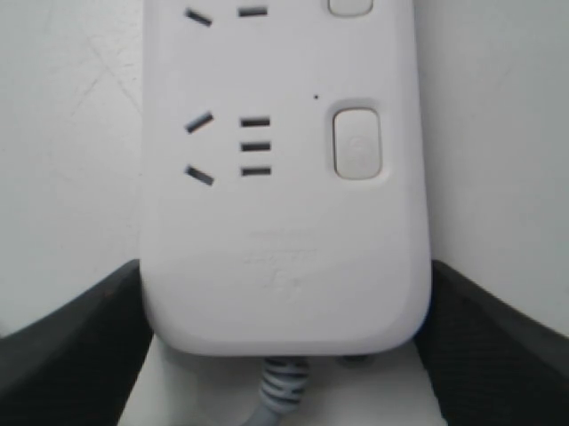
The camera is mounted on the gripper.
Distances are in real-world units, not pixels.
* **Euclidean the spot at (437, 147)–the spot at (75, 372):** 12 cm.
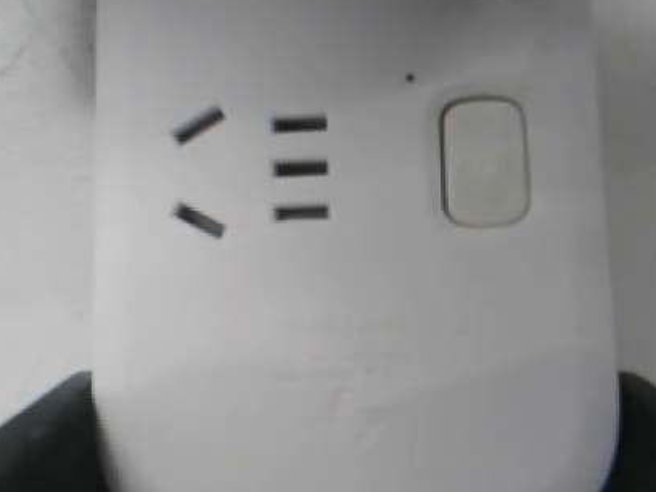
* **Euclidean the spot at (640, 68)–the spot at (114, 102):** 11 cm.
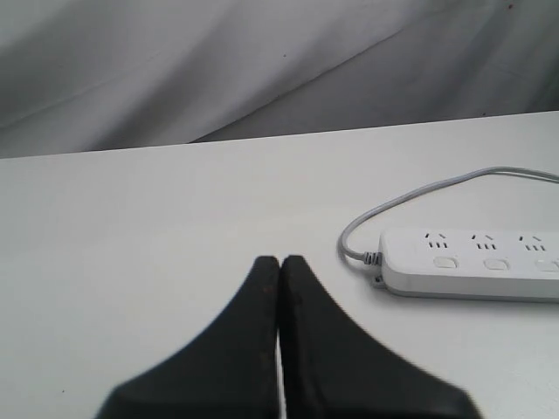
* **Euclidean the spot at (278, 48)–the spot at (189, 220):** 52 cm.
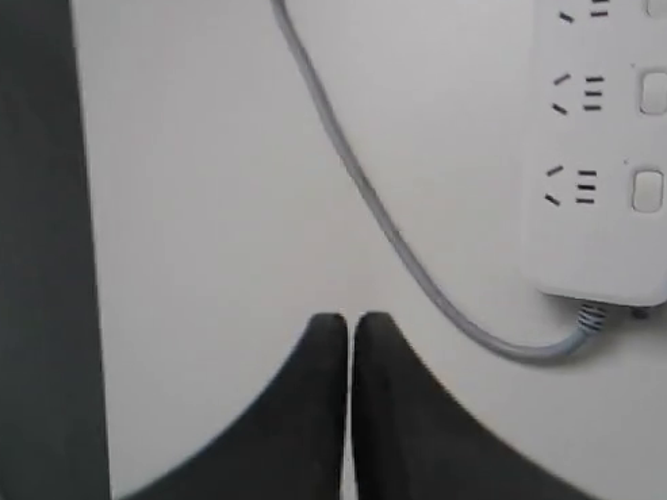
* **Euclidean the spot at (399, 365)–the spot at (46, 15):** 93 cm.
